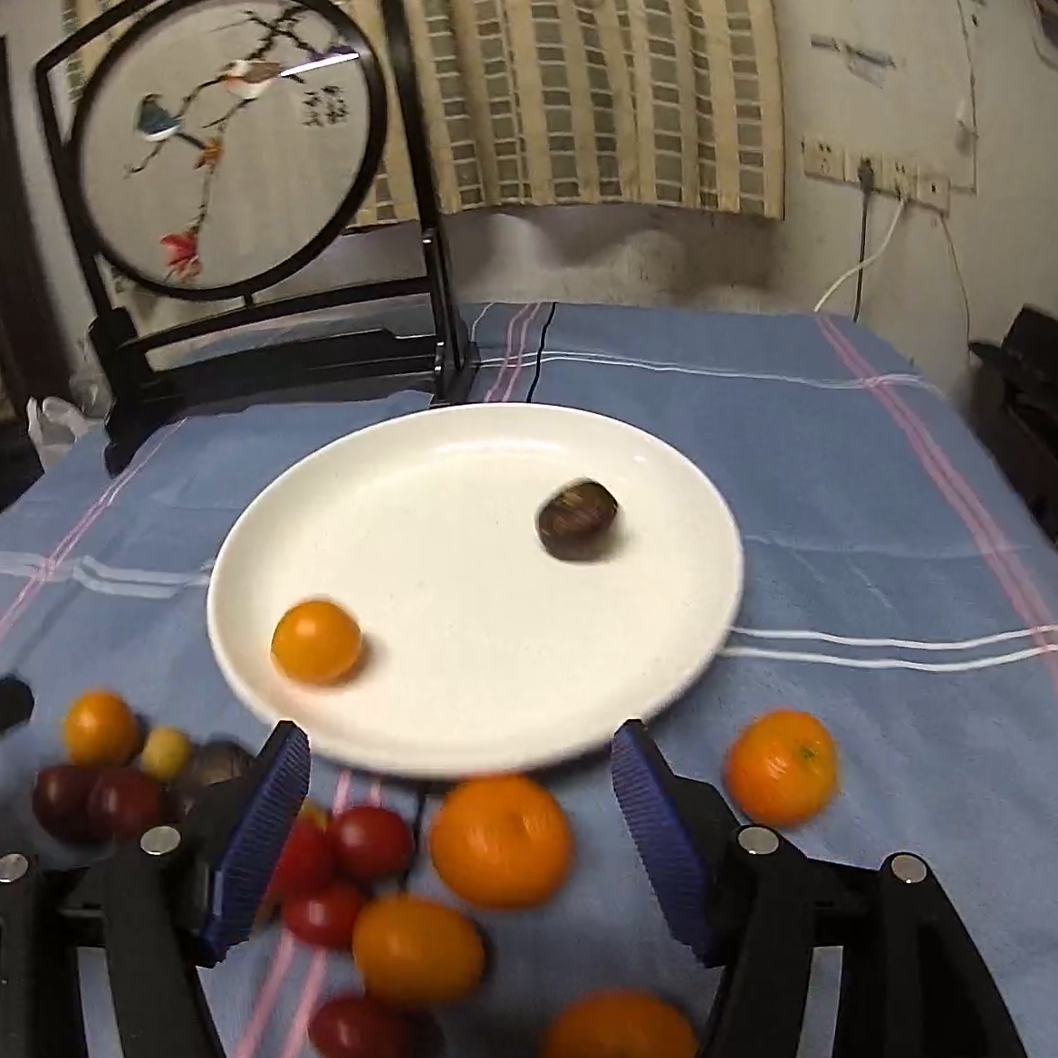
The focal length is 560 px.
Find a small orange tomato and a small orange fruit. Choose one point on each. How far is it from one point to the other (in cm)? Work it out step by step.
Small orange tomato: at (315, 647), depth ≈ 22.5 cm
Small orange fruit: at (783, 756), depth ≈ 16.0 cm
Gap across the image ≈ 17.2 cm
Depth gap = 22.5 − 16.0 = 6.5 cm
Distance = √(gap across the image² + depth gap²) = √(17.2² + 6.5²) = 18.4 cm
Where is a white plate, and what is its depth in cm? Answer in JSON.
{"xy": [506, 658], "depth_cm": 24.0}
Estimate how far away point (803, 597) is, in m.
0.24
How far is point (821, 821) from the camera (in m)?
0.16
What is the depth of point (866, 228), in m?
0.69
